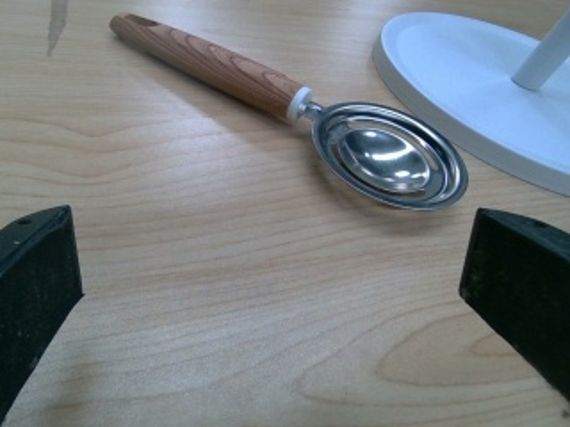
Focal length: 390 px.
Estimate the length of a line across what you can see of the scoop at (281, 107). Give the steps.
Real size ≈ 19.4 cm
Edge pixels: (119, 36), (464, 189)
Size in the image = √((464 - 119)² + (189 - 36)²) = 377 px
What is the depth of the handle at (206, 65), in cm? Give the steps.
Real size ≈ 1.9 cm
Edge pixels: (200, 79), (216, 45)
Size in the image = √((216 - 200)² + (79 - 45)²) = 38 px
Distance = focal length × real size / size in the image = 390 × 1.9 / 38 = 19.5 cm
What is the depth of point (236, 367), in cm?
11.4
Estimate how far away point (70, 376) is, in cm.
10.4
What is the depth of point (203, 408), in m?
0.10
